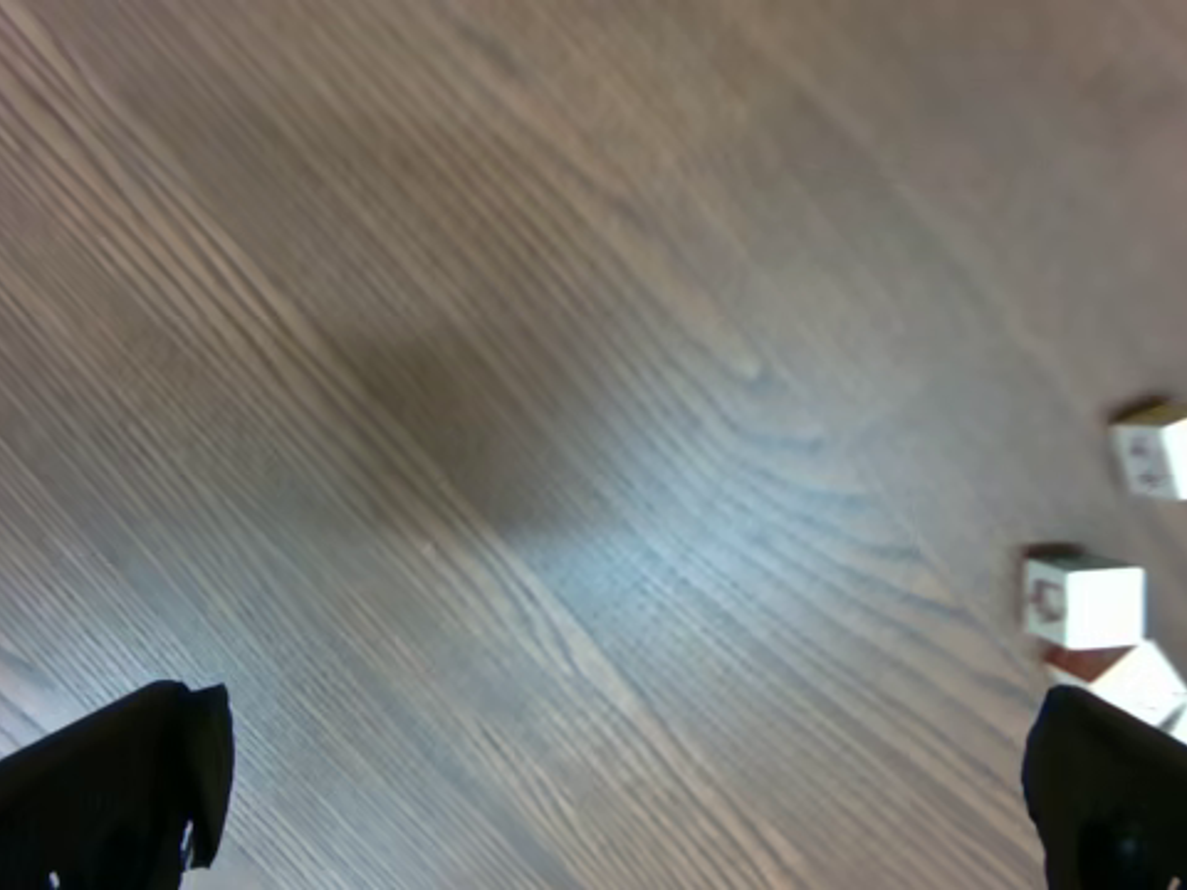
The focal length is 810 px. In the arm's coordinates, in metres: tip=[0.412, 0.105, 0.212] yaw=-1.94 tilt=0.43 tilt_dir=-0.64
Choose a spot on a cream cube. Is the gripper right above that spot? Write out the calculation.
Cream cube: pixel (1178, 443)
Where the gripper would land: (524, 509)
Offset right in the image ≈ 0.254 m
Offset up in the image ≈ 0.029 m
Image right, in the arm's axes = (cos(yaw), sin(yaw)) = (cos(-1.94), sin(-1.94)) = (-0.361, -0.933)
Image up, in the arm's axes = (-sin(yaw), cos(yaw)) = (0.933, -0.361)
Move = offset right × image right + offset up × image up = 0.254 × (-0.361, -0.933) + 0.029 × (0.933, -0.361) = (-0.065, -0.247) m
Target = tip + move = (0.412, 0.105) + (-0.065, -0.247) = (0.347, -0.142) m
Length of the move = √((-0.065)² + (-0.247)²) = 0.255 m
Lined up (within 0.02 m)? 0.255 ≥ 0.02, so no
